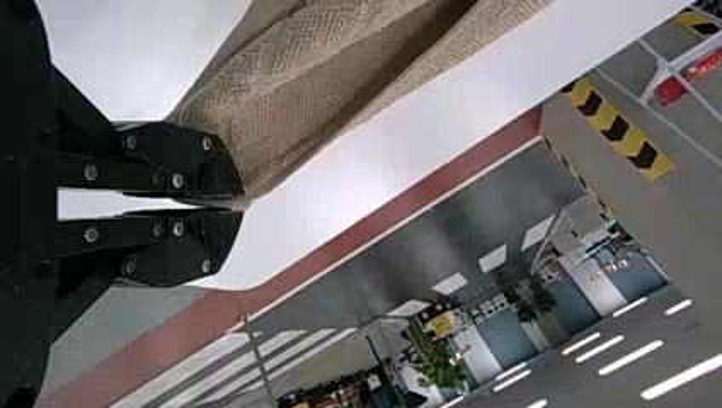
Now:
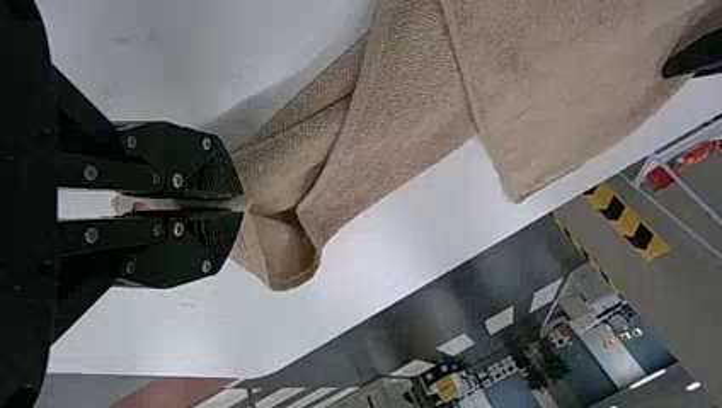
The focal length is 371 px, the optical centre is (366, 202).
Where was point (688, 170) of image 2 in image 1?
[702, 79]
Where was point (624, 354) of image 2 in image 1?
[608, 285]
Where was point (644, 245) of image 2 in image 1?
[648, 165]
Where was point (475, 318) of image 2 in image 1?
[469, 257]
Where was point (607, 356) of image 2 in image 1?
[592, 288]
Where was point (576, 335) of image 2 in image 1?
[565, 271]
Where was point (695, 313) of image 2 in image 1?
[695, 230]
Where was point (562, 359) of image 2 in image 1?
[551, 293]
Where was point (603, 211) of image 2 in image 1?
[606, 132]
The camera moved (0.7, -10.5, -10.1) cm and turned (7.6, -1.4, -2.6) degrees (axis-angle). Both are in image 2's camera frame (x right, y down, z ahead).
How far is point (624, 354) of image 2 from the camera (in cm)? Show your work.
Match in image 1: (608, 285)
Lens distortion: small
Corrected for the turn = (608, 285) rotated by (-7.6, 1.4, 2.6) degrees = (626, 352)
Shift in x = 626 − 624 = 2 px, too small to triangulate
Depth ≈ 1163.7 cm
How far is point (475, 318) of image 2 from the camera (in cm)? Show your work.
Match in image 1: (469, 257)
Lens distortion: small
Corrected for the turn = (469, 257) rotated by (-7.6, 1.4, 2.6) degrees = (478, 314)
Shift in y = 314 − 318 = -4 px, too small to triangulate
Depth ≈ 569.4 cm
